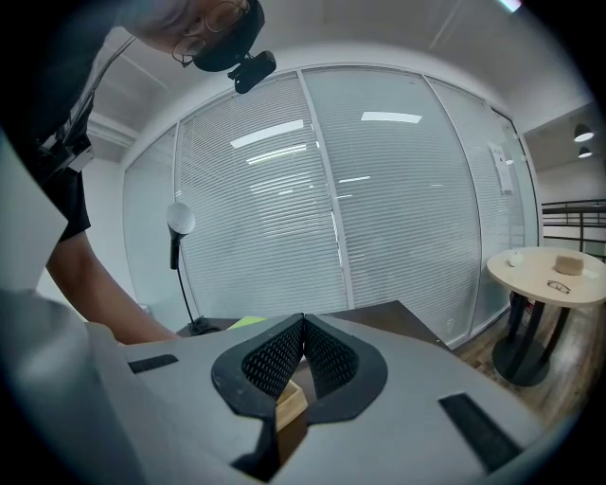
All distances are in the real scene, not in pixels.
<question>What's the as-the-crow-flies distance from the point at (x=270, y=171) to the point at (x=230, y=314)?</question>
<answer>About 922 millimetres.</answer>
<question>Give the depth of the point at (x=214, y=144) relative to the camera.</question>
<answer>About 763 millimetres.</answer>
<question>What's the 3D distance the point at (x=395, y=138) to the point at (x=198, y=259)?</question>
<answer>About 1450 millimetres.</answer>
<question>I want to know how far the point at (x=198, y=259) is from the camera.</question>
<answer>About 821 millimetres.</answer>
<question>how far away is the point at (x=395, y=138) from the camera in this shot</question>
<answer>About 660 millimetres.</answer>
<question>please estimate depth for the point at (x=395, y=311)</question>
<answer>About 541 millimetres.</answer>
